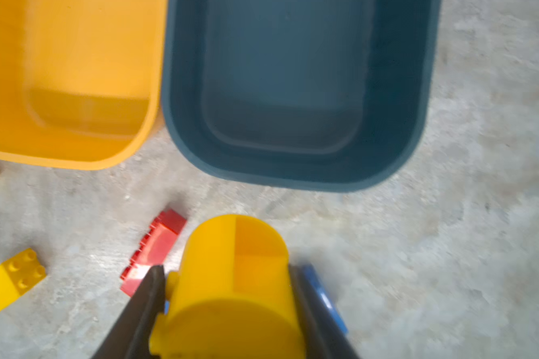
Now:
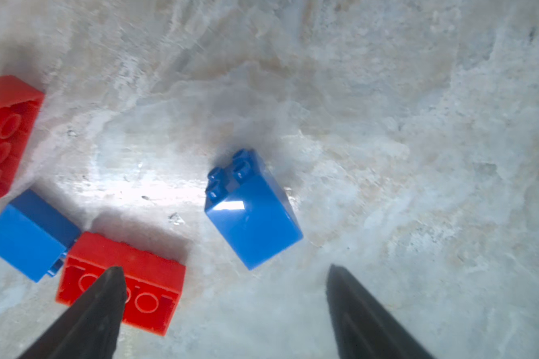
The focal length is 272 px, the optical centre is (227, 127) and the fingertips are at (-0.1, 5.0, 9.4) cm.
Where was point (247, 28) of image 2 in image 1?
[309, 193]
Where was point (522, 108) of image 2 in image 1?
[491, 253]
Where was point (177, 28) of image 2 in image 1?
[268, 190]
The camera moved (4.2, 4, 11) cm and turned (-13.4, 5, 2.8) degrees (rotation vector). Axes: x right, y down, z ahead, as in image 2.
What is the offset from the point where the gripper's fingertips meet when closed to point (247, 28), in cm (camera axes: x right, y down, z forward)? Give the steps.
Match in image 1: (309, 193)
Lens distortion: small, but non-square pixels can throw off triangulation
Depth by eye: about 13.5 cm
Right of the camera: about 1.0 cm
Down from the camera: about -4.6 cm
Offset = (right, down, depth) - fingertips = (1.0, -4.6, 13.5) - (-0.1, 5.0, 9.4) = (1.1, -9.6, 4.1) cm
Between the fingers? no
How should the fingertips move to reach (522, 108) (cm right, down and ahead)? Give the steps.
Match in image 1: (491, 253)
Lens distortion: small
Corrected for the turn = (491, 253) rotated by (13.4, -5, -2.8) degrees = (437, 166)
Parallax in x = 437 - 522 = -85 px
Pixels from centre = 437 - 227 = 210 px
Depth = (focal length * move right - pixels from centre * move ahead) / parallax = (272 * 4.2 - 210 * 11) / (-85) = (1142.4 - 2310) / (-85) = -1167.6 / (-85) = 13.7 cm
Right of the camera = (x - centre x) * depth / focal length = (522 - 227) * 13.7 / 272 = 14.9 cm
Down from the camera = (y - centre y) * depth / focal length = (108 - 127) * 13.7 / 272 = -1.0 cm
Offset = (right, down, depth) - fingertips = (14.9, -1.0, 13.7) - (-0.1, 5.0, 9.4) = (15.0, -6.0, 4.3) cm
Between the fingers? no
